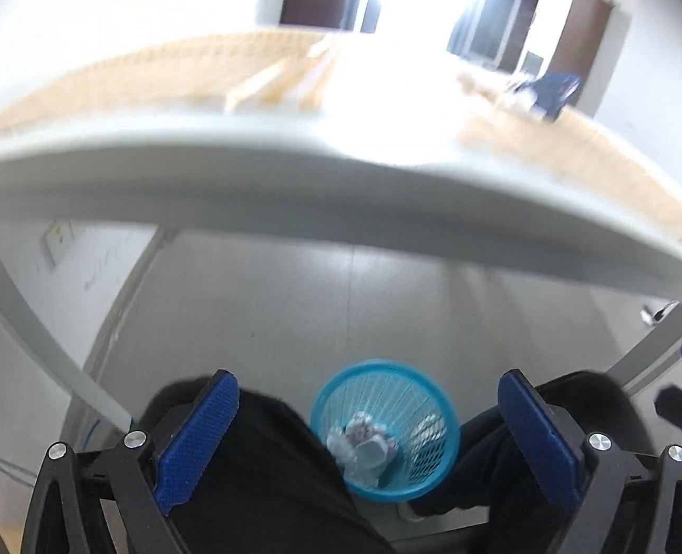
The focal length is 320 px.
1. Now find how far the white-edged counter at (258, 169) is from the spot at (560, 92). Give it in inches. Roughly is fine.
18
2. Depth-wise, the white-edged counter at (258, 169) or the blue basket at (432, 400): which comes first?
white-edged counter
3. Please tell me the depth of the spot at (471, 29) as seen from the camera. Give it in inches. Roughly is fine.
94
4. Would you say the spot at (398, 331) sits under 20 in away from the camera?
Nope
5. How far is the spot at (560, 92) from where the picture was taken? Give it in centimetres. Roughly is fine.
33
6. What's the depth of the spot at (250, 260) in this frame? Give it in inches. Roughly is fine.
44
